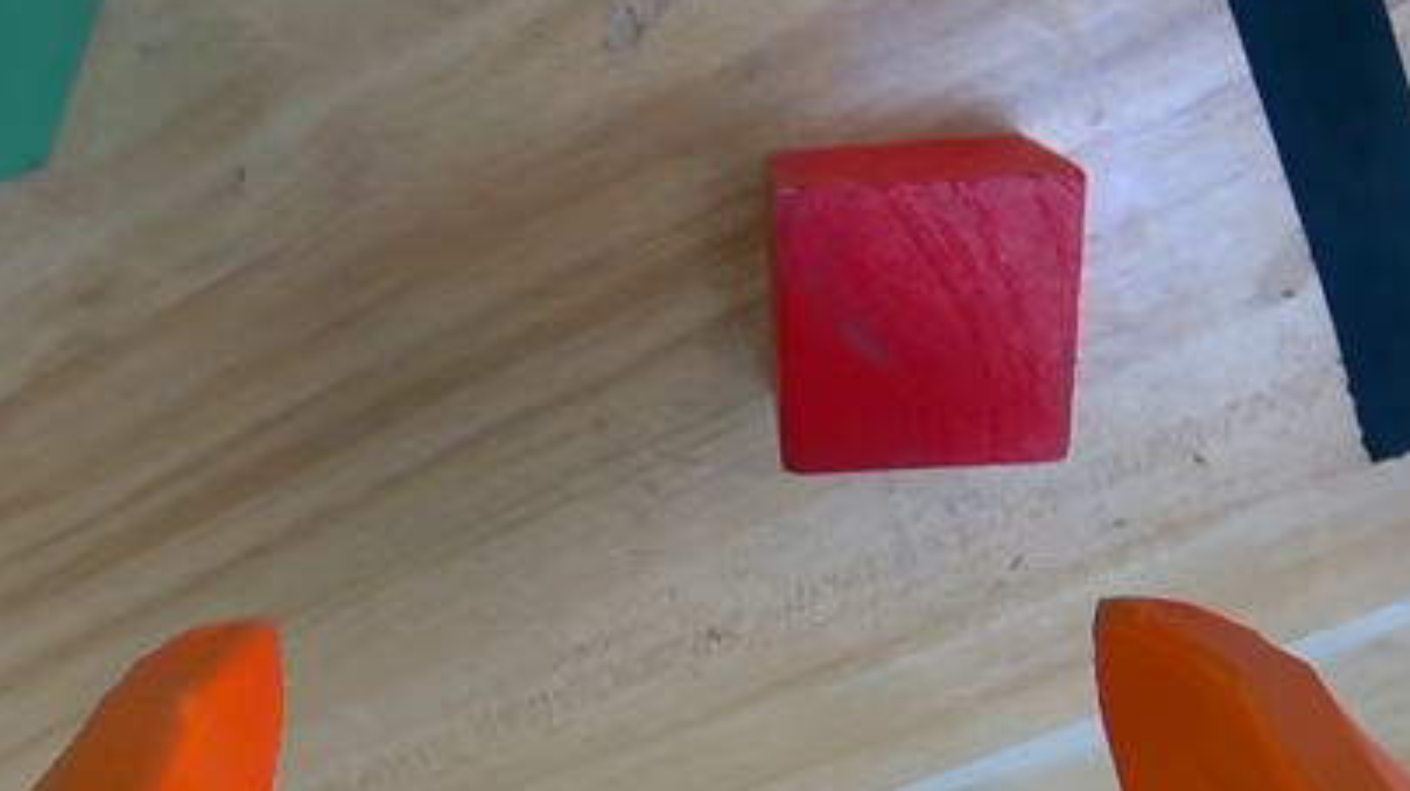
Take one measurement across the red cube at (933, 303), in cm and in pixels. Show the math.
Actual size ≈ 4.1 cm
Edge pixels: (770, 310), (1078, 297)
Apparent size = sqrt((1078 - 770)^2 + (310 - 297)^2) = 308 px
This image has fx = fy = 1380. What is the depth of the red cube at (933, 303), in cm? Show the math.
Depth = focal length * actual size / apparent size = 1380 * 4.1 / 308 = 18.4 cm
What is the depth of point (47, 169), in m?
0.228
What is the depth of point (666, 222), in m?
0.223
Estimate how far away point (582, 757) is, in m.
0.266
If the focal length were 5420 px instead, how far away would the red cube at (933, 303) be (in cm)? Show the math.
Depth = focal length * actual size / apparent size = 5420 * 4.1 / 308 = 72.1 cm
